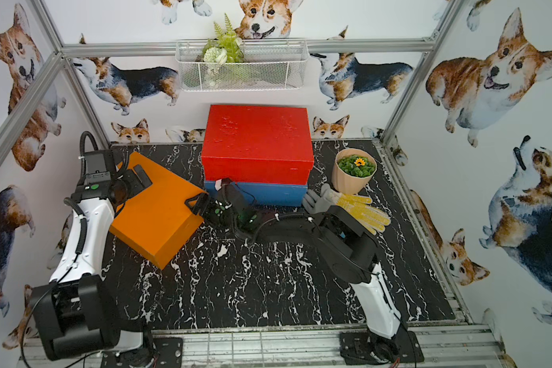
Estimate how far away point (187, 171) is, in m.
1.142
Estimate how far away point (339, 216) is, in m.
0.575
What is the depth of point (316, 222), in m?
0.601
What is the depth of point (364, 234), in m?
0.573
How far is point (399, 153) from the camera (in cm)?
120.0
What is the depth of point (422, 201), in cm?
107.1
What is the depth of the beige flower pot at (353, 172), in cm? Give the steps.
Physical size: about 13.6 cm
Edges: (332, 168), (374, 175)
Size in the image = sqrt((374 - 332)^2 + (175 - 168)^2) = 43 px
Focal length: about 300 px
Distance = focal length * physical size / size in the image = 300 * 13.6 / 43 = 94.9 cm
